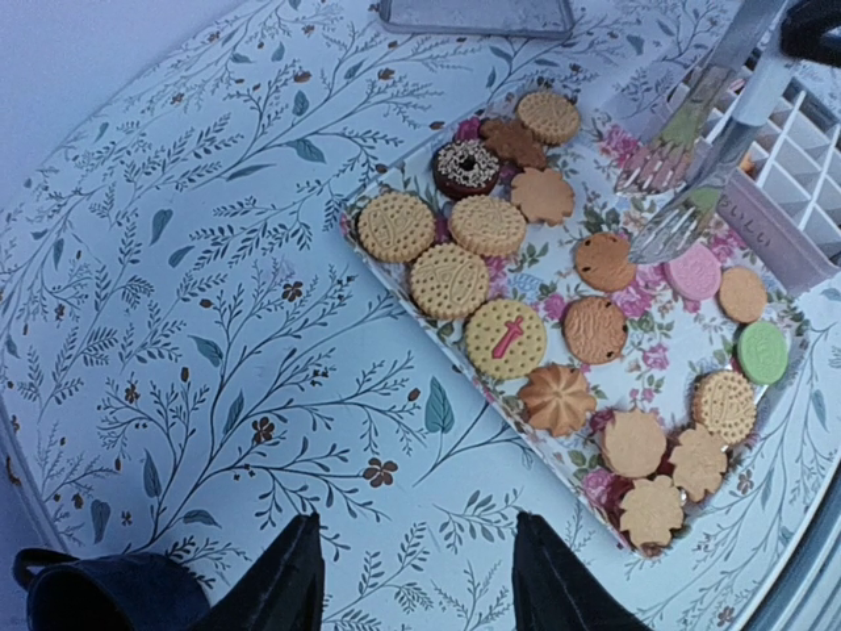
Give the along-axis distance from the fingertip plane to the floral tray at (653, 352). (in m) 0.155 m
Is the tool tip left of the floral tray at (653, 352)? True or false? true
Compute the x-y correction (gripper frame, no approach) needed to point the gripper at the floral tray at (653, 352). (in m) right: 0.148 m; down: 0.046 m
